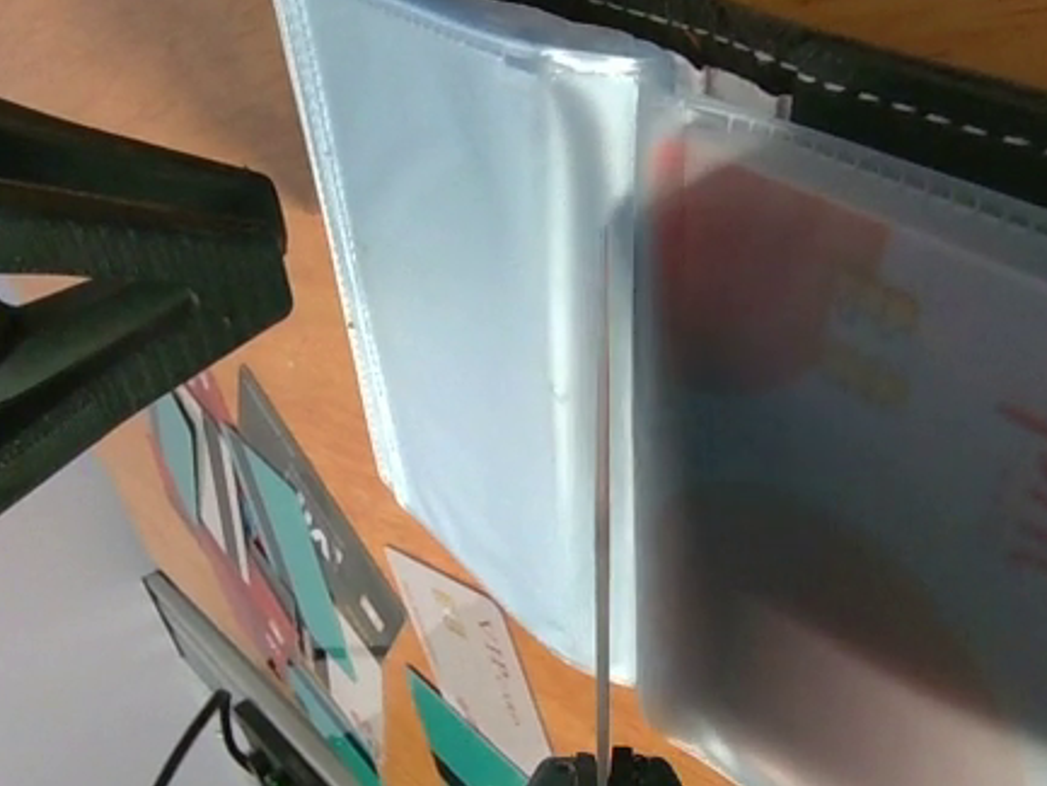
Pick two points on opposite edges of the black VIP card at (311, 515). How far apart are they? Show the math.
Real size ≈ 8.5 cm
Opposite edges: (240, 405), (394, 642)
Size in pixels = √((394 − 240)² + (642 − 405)²) = 283 px
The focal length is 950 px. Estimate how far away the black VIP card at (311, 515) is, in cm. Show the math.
Depth = focal length × real size / size in pixels = 950 × 8.5 / 283 = 28.5 cm
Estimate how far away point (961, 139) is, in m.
0.07
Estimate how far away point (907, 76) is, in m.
0.07
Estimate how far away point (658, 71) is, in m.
0.09
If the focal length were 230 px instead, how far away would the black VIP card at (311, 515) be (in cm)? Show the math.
Depth = focal length × real size / size in pixels = 230 × 8.5 / 283 = 6.9 cm
